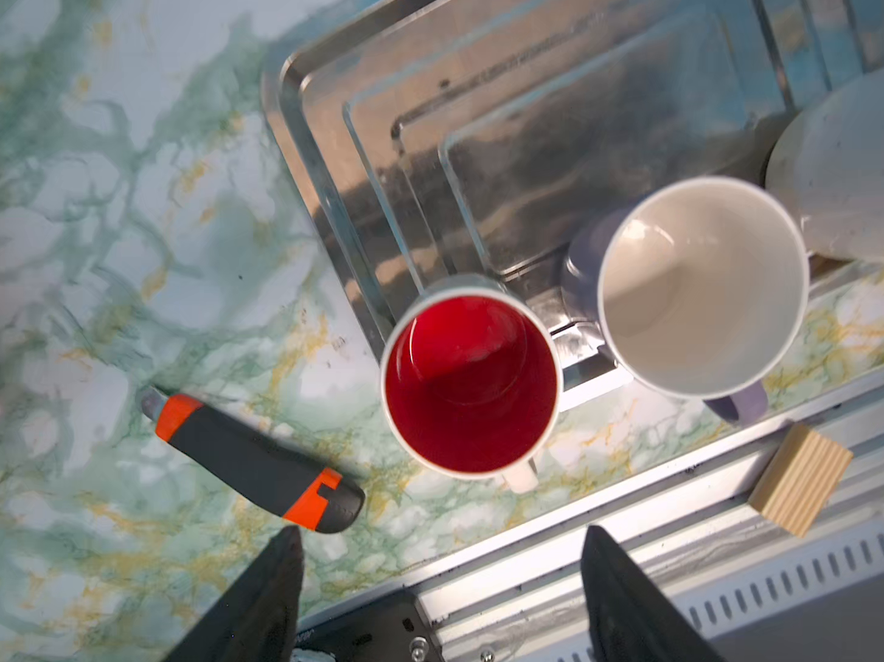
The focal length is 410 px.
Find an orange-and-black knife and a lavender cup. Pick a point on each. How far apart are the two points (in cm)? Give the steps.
Orange-and-black knife: pixel (260, 464), depth ≈ 26.8 cm
Lavender cup: pixel (702, 287), depth ≈ 22.8 cm
Difference across the image ≈ 28.3 cm
Depth difference = 26.8 - 22.8 = 4.0 cm
Distance = √(difference across the image² + depth difference²) = √(28.3² + 4.0²) = 28.6 cm
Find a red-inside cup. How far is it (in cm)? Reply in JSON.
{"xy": [471, 385], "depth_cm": 26.8}
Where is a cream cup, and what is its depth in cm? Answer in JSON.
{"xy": [867, 182], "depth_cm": 18.0}
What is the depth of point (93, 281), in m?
0.280
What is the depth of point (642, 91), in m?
0.243
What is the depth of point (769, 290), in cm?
18.4
